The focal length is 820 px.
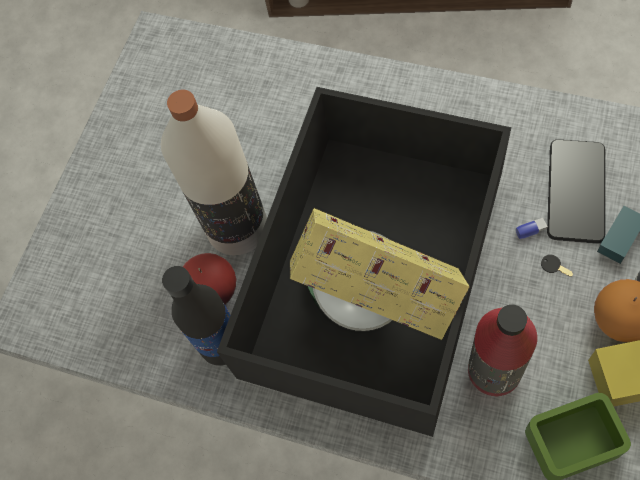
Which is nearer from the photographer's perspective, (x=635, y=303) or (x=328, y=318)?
(x=635, y=303)

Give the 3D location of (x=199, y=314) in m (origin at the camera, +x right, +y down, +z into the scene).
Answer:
(-0.136, 0.084, 0.925)

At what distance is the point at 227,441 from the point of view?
174.3 centimetres

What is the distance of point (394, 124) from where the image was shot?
1.099 metres

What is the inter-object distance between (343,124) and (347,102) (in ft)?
0.193

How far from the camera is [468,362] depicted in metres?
1.039

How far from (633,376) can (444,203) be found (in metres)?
0.333

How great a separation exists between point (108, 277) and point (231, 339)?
0.870ft

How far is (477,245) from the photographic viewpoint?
0.974m

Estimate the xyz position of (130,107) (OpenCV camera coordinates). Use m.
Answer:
(-0.290, -0.203, 1.255)

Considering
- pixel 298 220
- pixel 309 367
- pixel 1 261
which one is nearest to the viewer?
pixel 309 367

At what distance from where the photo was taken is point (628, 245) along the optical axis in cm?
105.8

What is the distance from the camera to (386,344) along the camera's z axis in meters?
1.056

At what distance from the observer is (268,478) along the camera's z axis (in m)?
1.703

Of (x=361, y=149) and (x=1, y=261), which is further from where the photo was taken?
(x=1, y=261)

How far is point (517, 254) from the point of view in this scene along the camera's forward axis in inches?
43.00

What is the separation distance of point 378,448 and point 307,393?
110 millimetres
